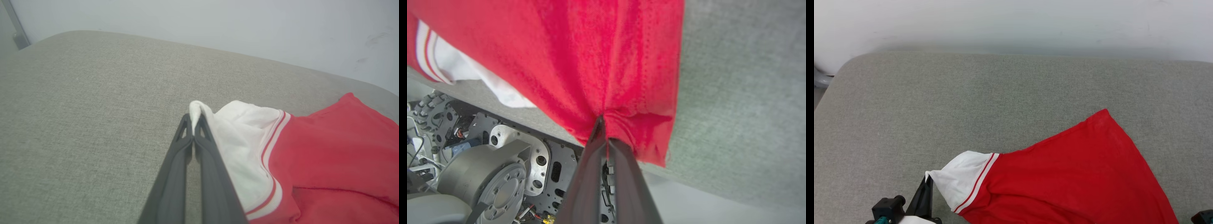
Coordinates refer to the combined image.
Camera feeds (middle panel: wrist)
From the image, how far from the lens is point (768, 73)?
69 millimetres

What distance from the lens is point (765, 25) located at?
0.204 feet
